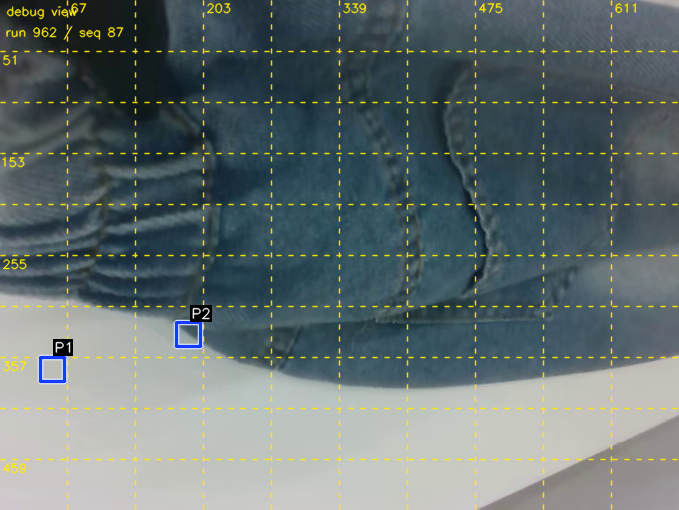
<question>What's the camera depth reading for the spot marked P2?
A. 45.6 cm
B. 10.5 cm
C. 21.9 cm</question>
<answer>C</answer>
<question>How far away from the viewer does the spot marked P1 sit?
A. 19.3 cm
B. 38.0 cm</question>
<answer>A</answer>
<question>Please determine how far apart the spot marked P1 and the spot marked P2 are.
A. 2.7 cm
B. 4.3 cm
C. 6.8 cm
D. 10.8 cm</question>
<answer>B</answer>
